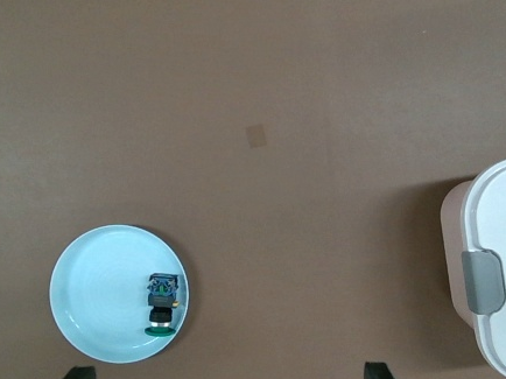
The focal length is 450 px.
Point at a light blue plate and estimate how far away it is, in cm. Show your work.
Location: (100, 309)
Endpoints: (119, 225), (119, 363)
Apparent size = 363 - 225 = 138 px
Real size ≈ 18.3 cm
Depth = focal length × real size / apparent size = 450 × 18.3 / 138 = 59.7 cm
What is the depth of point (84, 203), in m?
0.607
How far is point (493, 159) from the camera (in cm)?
60.0
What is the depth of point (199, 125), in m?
0.603
